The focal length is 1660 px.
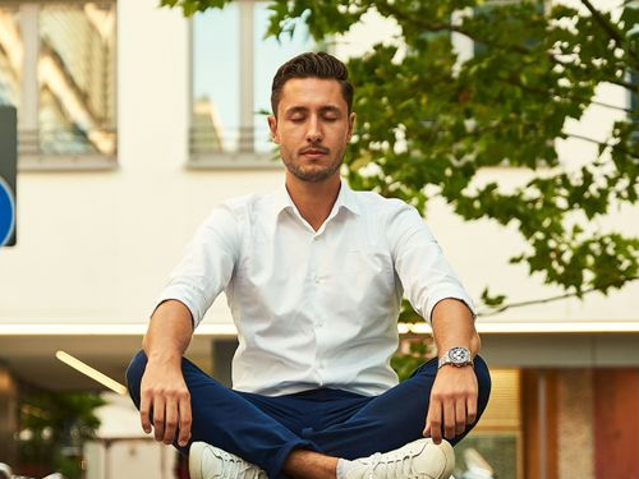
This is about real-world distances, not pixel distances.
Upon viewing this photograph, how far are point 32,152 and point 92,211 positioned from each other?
1.06m

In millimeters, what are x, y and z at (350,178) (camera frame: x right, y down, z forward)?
(186, -365, 9883)

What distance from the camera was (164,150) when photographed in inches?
799

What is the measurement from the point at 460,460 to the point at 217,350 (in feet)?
10.7

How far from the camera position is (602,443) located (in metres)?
20.4

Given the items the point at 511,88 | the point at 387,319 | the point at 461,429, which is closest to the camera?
the point at 461,429

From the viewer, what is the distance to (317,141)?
4.65 m

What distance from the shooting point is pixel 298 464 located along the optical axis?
417 cm

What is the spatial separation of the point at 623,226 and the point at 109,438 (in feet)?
56.1

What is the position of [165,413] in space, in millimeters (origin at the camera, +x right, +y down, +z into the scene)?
(-364, 410, 3912)

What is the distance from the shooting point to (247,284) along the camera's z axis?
15.2ft

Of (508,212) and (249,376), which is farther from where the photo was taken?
(508,212)

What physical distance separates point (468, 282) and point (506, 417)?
1.73 m

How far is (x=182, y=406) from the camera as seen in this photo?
392cm

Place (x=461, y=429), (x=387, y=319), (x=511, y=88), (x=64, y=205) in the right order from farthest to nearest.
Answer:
(x=64, y=205) > (x=511, y=88) > (x=387, y=319) > (x=461, y=429)

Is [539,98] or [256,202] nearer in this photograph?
[256,202]

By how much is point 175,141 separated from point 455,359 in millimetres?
16450

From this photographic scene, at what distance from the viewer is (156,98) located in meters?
20.3

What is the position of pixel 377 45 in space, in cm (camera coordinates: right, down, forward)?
(35, -116, 991)

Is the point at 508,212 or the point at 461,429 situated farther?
the point at 508,212

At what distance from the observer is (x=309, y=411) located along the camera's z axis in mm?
4427

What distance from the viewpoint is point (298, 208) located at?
15.3ft

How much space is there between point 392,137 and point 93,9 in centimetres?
1123
